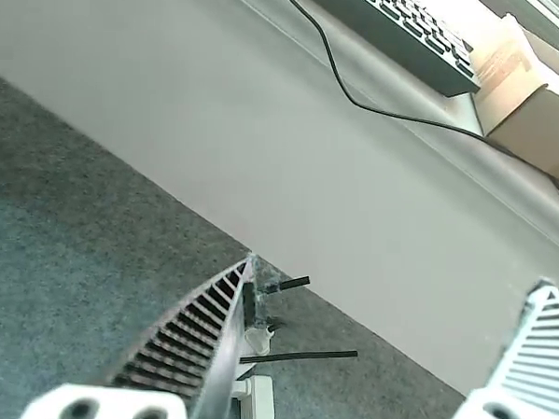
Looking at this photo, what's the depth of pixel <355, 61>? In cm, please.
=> 28.0
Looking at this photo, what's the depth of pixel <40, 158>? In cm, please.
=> 42.4
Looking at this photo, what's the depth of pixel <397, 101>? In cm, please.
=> 28.8
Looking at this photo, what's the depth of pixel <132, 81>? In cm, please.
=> 39.9
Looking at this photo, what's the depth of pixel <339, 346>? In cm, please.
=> 47.2
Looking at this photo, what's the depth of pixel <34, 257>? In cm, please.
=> 36.5
